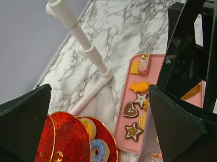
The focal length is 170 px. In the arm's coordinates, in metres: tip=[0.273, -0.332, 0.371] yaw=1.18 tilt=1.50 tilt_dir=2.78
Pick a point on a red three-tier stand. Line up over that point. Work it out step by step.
Red three-tier stand: pixel (69, 141)
Where the gripper would land: (153, 149)
Gap right in the picture: about -0.174 m
Gap up in the picture: about 0.010 m
Picture right, in the arm's axes = (cos(yaw), sin(yaw)) = (cos(1.18), sin(1.18)) = (0.381, 0.925)
Picture up, in the arm's axes = (-sin(yaw), cos(yaw)) = (-0.925, 0.381)
Move = gap right * picture right + gap up * picture up = -0.174 * (0.381, 0.925) + 0.010 * (-0.925, 0.381) = (-0.076, -0.157) m
Goal = tip + move = (0.273, -0.332) + (-0.076, -0.157) = (0.197, -0.489) m
Distance to move = sqrt((-0.076)^2 + (-0.157)^2) = 0.174 m
Lined up to begin with (within 0.02 m)? 0.174 >= 0.02, so no
